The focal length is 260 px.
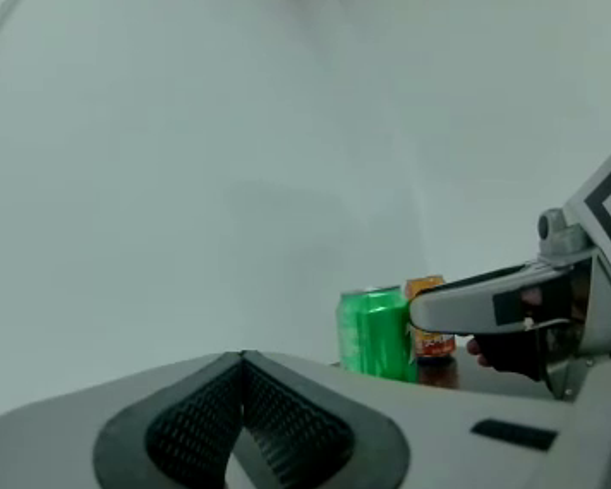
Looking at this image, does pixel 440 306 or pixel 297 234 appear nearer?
pixel 440 306

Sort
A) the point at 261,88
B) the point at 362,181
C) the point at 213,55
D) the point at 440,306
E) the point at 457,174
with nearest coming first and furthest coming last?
1. the point at 440,306
2. the point at 213,55
3. the point at 261,88
4. the point at 457,174
5. the point at 362,181

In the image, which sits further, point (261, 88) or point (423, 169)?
point (423, 169)

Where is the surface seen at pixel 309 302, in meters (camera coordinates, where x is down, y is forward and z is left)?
(0.115, 0.519, -0.010)

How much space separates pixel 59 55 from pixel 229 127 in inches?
13.31

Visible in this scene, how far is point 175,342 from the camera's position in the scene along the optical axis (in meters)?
0.32

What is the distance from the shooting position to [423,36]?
26.88 inches

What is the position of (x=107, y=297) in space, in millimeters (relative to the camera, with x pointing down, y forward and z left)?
(74, 260, 241)

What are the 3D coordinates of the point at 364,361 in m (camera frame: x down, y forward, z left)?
(0.092, 0.206, -0.049)

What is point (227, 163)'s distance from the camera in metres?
0.44

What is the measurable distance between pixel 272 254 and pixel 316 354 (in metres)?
0.22

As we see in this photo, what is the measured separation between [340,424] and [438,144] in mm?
791

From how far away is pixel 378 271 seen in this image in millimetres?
744

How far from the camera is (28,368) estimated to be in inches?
6.90

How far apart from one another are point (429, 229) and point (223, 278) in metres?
0.57

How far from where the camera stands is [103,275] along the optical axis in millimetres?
261

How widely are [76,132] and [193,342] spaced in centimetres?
35.1

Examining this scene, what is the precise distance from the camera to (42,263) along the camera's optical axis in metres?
0.20

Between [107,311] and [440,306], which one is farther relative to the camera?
[107,311]

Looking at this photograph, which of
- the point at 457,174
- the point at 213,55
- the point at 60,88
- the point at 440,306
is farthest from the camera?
the point at 457,174

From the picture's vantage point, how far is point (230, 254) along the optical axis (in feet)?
1.33

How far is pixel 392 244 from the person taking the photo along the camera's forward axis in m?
0.74

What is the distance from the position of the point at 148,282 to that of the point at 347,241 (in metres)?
0.48
